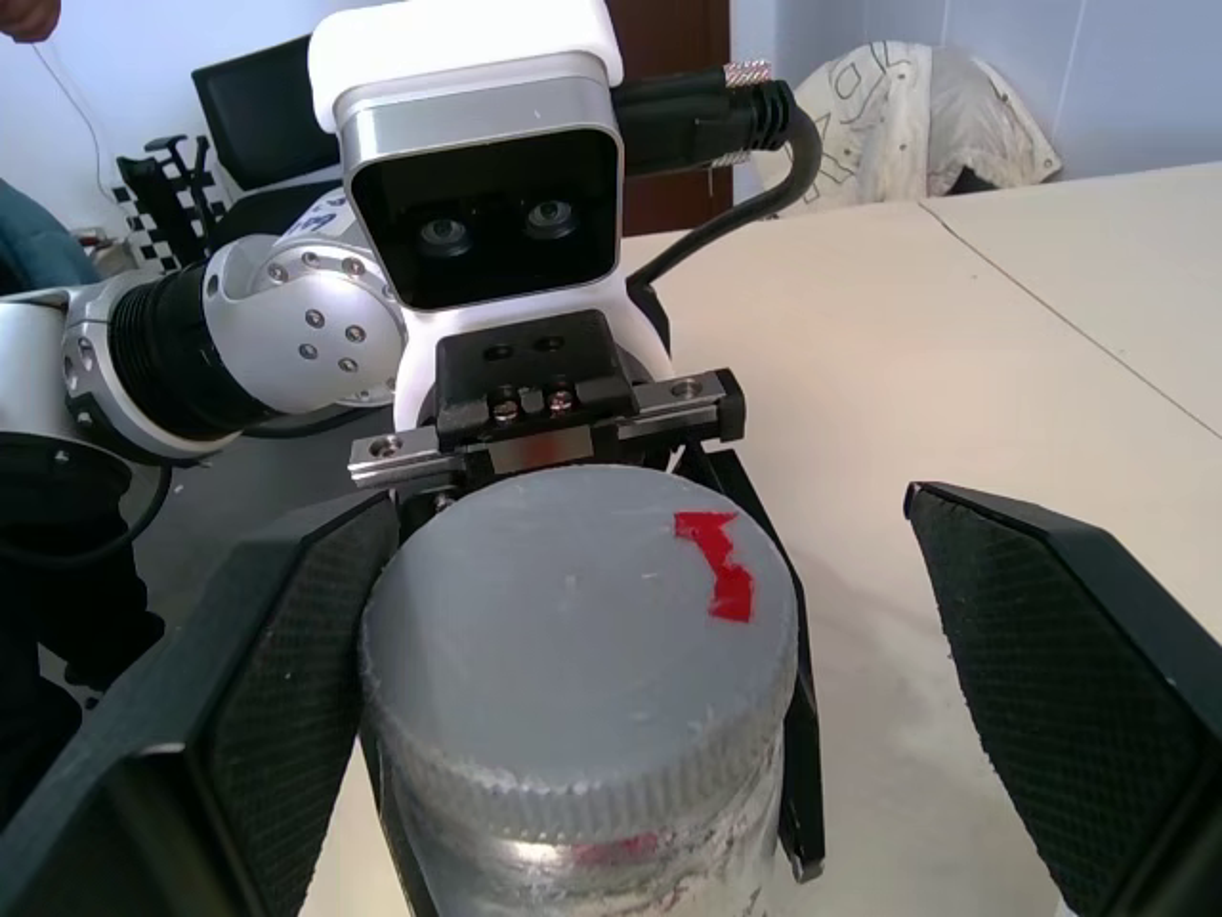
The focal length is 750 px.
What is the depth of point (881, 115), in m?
1.185
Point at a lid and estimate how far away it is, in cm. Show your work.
Pixel: (575, 652)
Endpoints: (363, 654), (795, 654)
Span in pixels = 795 - 363 = 432 px
True span ≈ 4.4 cm
Distance = focal length · true span / span in pixels = 750 · 4.4 / 432 = 7.6 cm
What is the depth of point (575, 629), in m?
0.079
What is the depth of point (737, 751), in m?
0.070
